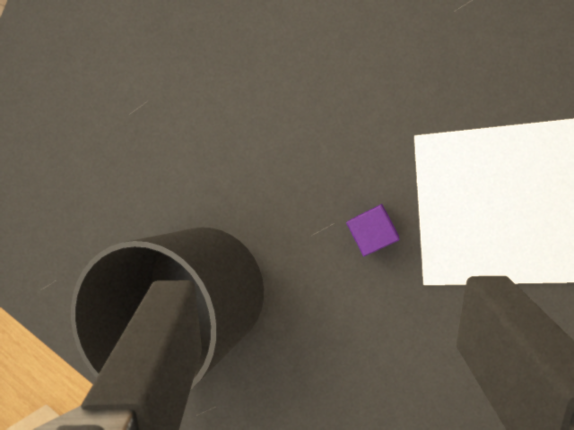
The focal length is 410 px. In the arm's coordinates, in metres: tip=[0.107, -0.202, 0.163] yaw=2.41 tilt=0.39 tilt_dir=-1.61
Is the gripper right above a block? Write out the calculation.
Block: pixel (373, 230)
Where the gripper would land: (368, 239)
Offset right in the image: about 0.003 m
Offset up in the image: about 0.005 m
Image right, in the arm's axes = (cos(yaw), sin(yaw)) = (cos(2.41), sin(2.41)) = (-0.744, 0.668)
Image up, in the arm's axes = (-sin(yaw), cos(yaw)) = (-0.668, -0.744)
Move = offset right * image right + offset up * image up = 0.003 * (-0.744, 0.668) + 0.005 * (-0.668, -0.744) = (-0.006, -0.002) m
Target = tip + move = (0.107, -0.202) + (-0.006, -0.002) = (0.101, -0.204) m
Distance to move = sqrt((-0.006)^2 + (-0.002)^2) = 0.006 m
Lined up (within 0.02 m)? 0.006 < 0.02, so yes
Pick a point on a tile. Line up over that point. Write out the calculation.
Tile: pixel (497, 203)
Where the gripper would land: (368, 239)
Offset right in the image: about 0.075 m
Offset up in the image: about 0.021 m
Image right, in the arm's axes = (cos(yaw), sin(yaw)) = (cos(2.41), sin(2.41)) = (-0.744, 0.668)
Image up, in the arm's axes = (-sin(yaw), cos(yaw)) = (-0.668, -0.744)
Move = offset right * image right + offset up * image up = 0.075 * (-0.744, 0.668) + 0.021 * (-0.668, -0.744) = (-0.070, 0.034) m
Target = tip + move = (0.107, -0.202) + (-0.070, 0.034) = (0.037, -0.168) m
Distance to move = sqrt((-0.070)^2 + 0.034^2) = 0.078 m
Lined up to begin with (within 0.02 m)? 0.078 >= 0.02, so no
